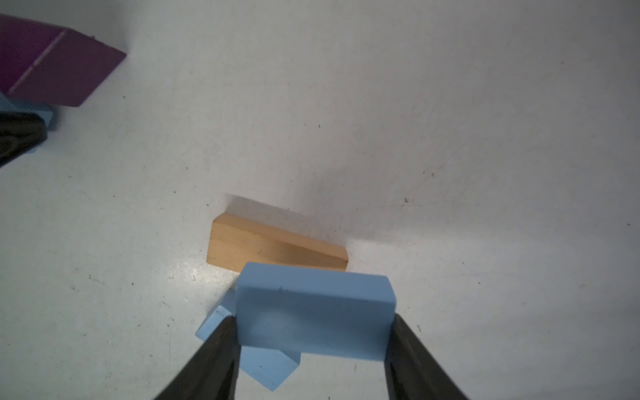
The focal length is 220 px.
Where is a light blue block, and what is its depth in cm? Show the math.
Location: (303, 310)
Edge pixels: (236, 303), (393, 319)
Span in pixels = sqrt((393 - 236)^2 + (319 - 303)^2) = 158 px
Actual span ≈ 6.1 cm
Depth = focal length * actual span / span in pixels = 220 * 6.1 / 158 = 8.5 cm
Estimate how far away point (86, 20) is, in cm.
10.9
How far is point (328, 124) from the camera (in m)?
0.119
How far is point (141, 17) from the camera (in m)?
0.109
